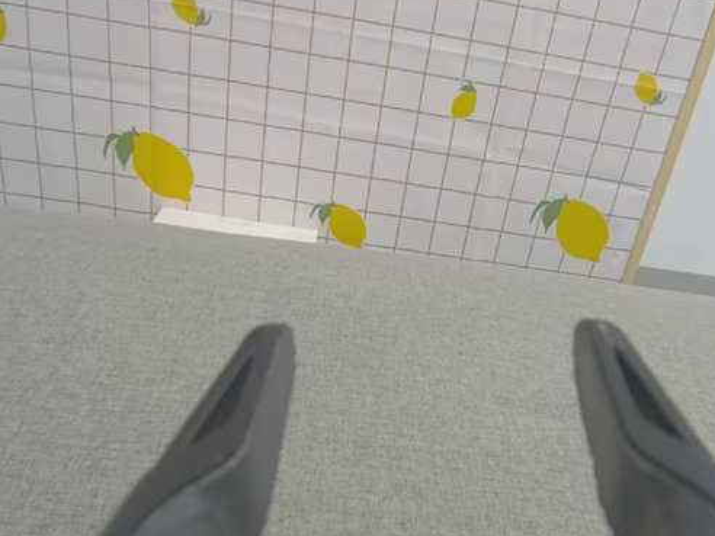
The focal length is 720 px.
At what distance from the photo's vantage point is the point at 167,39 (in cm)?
89.7

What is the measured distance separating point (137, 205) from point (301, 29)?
0.329 meters

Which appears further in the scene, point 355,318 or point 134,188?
point 134,188

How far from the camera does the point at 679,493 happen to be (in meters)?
0.073

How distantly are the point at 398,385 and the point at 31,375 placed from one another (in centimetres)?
16.6

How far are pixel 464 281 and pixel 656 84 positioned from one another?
0.595 meters

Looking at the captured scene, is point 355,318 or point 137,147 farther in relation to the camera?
point 137,147

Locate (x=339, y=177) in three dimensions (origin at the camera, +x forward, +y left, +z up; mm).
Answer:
(974, 23, 124)

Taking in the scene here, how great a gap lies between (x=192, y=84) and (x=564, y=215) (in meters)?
0.530

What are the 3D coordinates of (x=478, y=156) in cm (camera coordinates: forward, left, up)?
(95.1, -16.6, 15.2)

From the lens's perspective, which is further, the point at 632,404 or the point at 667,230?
the point at 667,230

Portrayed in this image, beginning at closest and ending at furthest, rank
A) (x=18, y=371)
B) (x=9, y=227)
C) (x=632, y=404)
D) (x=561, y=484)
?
(x=632, y=404), (x=561, y=484), (x=18, y=371), (x=9, y=227)

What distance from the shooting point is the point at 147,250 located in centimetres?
44.0

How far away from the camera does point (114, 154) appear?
971 millimetres

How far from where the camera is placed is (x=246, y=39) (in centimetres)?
89.4

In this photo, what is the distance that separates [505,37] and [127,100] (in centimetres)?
48.9

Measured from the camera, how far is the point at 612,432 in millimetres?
85

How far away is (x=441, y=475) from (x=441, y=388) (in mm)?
59

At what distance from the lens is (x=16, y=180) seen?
993 mm

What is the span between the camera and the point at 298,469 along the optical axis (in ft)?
0.932

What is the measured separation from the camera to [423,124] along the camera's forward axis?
3.070 feet

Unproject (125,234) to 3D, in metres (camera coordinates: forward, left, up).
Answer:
(0.460, 0.146, 0.021)

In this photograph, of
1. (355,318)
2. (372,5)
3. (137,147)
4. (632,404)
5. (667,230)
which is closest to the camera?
(632,404)
